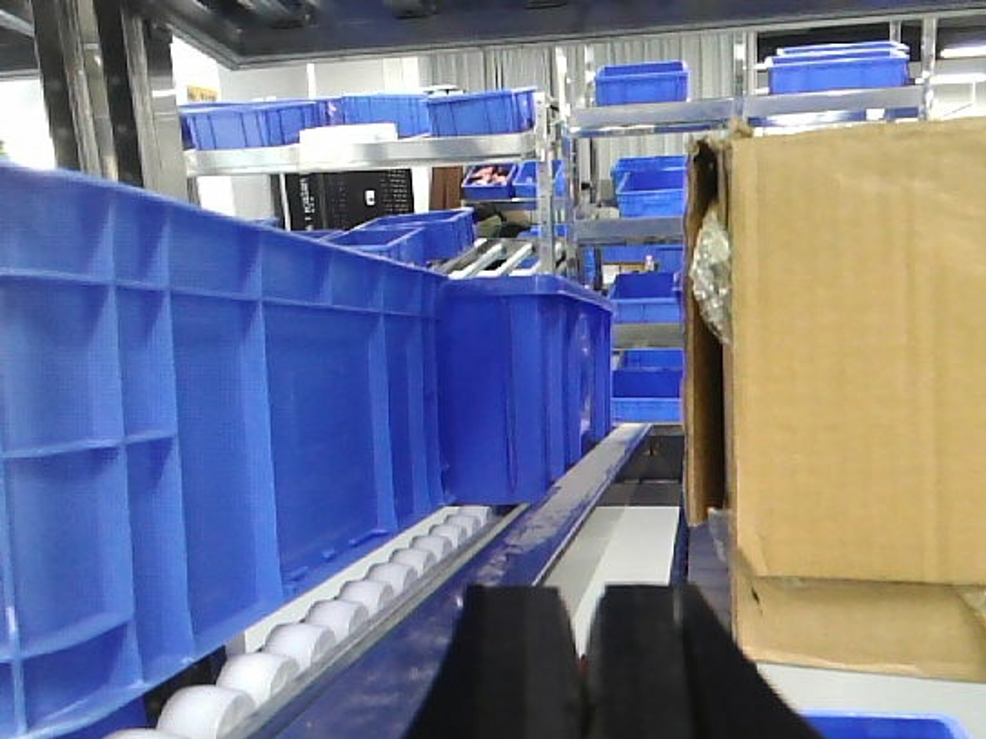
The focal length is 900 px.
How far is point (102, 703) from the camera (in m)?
0.28
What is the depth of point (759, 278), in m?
0.33
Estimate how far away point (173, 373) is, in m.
0.32
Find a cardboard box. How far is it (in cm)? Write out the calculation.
Pixel: (937, 398)
Edge pixels: (923, 124), (923, 674)
Span in the image = 674 - 124 = 550 px
Actual span ≈ 19.4 cm
Depth = focal length × actual span / span in the image = 900 × 19.4 / 550 = 31.7 cm
